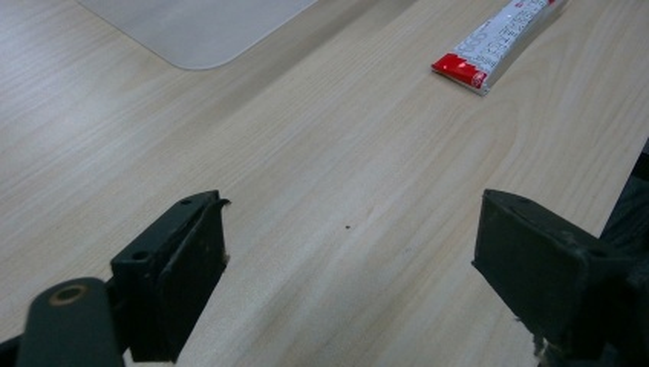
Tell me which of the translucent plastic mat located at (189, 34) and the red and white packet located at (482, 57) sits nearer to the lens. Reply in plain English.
The red and white packet, by the look of it.

